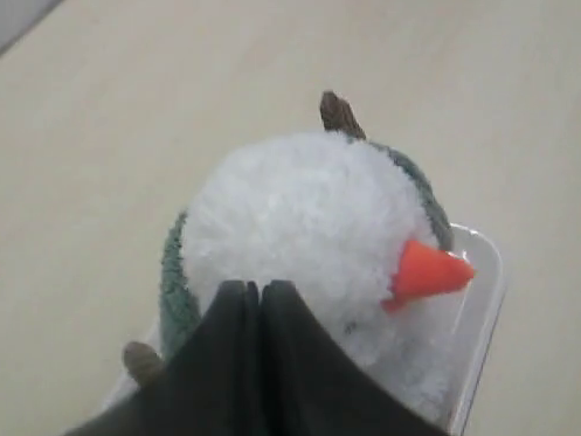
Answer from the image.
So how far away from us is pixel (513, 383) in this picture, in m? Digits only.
0.346
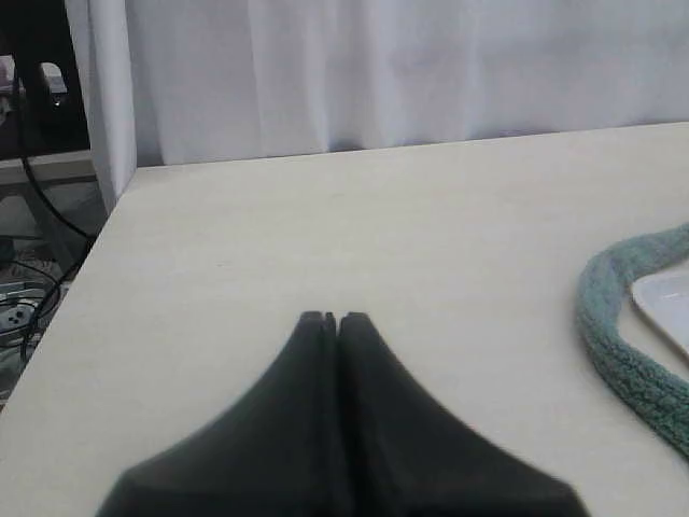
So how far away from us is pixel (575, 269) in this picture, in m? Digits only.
0.459
